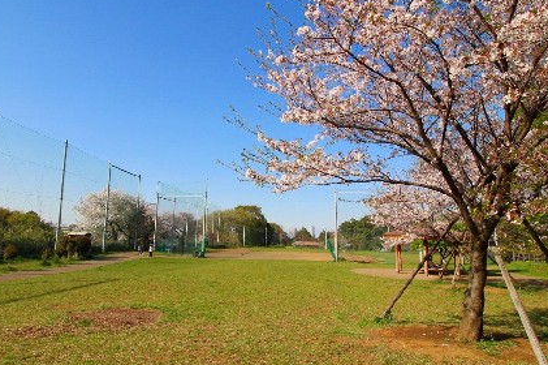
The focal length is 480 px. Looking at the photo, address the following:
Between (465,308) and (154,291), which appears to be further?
(154,291)

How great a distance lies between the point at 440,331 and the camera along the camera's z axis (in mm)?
7439

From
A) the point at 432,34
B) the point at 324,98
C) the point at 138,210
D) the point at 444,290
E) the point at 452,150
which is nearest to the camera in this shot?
the point at 432,34

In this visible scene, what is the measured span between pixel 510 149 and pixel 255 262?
19.9m

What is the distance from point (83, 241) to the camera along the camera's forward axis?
2478cm

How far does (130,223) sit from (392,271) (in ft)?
75.9

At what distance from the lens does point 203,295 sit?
35.9 feet

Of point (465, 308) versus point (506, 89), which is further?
point (465, 308)

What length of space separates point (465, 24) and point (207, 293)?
783cm

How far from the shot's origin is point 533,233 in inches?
261

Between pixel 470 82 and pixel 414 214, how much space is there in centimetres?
668

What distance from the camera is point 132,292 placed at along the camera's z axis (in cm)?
1122

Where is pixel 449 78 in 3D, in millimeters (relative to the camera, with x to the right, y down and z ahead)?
(2161, -1276, 6040)

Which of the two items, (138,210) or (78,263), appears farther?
(138,210)

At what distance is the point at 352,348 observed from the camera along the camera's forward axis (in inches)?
245

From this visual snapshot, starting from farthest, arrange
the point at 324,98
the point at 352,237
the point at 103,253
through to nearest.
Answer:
the point at 352,237 → the point at 103,253 → the point at 324,98

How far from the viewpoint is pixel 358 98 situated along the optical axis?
6792 millimetres

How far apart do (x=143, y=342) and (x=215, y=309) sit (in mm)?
2813

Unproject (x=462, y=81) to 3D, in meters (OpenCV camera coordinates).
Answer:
(2.45, -1.31, 6.37)

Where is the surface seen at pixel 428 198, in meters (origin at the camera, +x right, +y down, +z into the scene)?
(4.01, 0.43, 12.63)

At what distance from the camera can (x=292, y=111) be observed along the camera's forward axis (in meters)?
6.50

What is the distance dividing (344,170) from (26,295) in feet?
26.1

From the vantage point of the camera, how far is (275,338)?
6.64 meters
